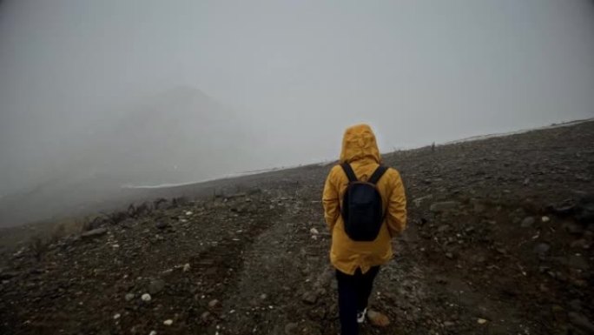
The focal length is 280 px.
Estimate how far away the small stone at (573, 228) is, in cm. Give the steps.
Edges: (563, 224), (582, 232)
Actual span ~ 40.6 cm
Span in pixels = sqrt((582 - 563)**2 + (232 - 224)**2) = 21 px
Distance from the camera = focal length * actual span / span in pixels = 280 * 40.6 / 21 = 541.3 cm
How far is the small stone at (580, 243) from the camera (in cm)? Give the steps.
Edges: (572, 242), (591, 244)
Actual span ~ 36.9 cm
Span in pixels = sqrt((591 - 572)**2 + (244 - 242)**2) = 19 px
Distance from the camera = focal length * actual span / span in pixels = 280 * 36.9 / 19 = 543.8 cm
